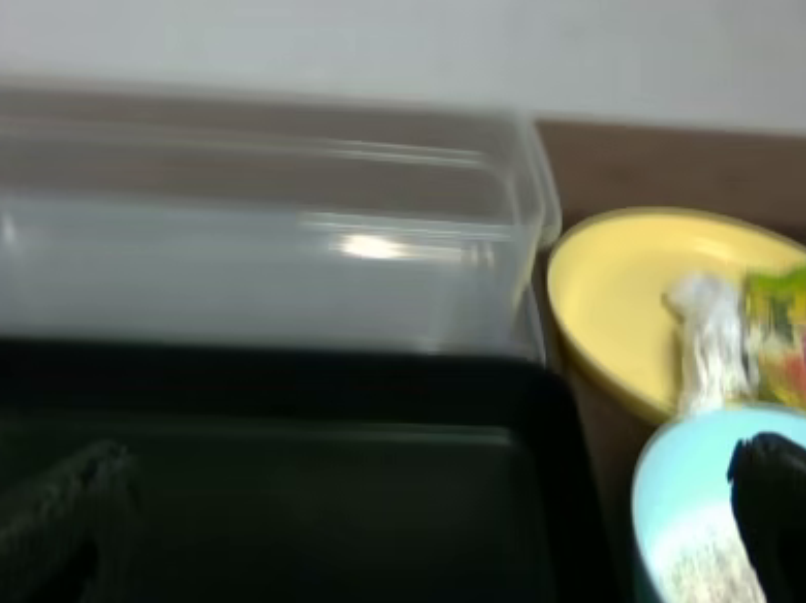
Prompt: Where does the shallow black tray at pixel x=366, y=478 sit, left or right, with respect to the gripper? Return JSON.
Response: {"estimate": "left"}

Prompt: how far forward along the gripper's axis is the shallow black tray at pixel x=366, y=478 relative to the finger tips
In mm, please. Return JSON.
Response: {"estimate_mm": 134}

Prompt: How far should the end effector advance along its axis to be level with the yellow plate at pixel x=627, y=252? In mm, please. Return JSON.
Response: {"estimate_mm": 300}

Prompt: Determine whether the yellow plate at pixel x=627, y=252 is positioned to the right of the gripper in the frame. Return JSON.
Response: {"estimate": true}

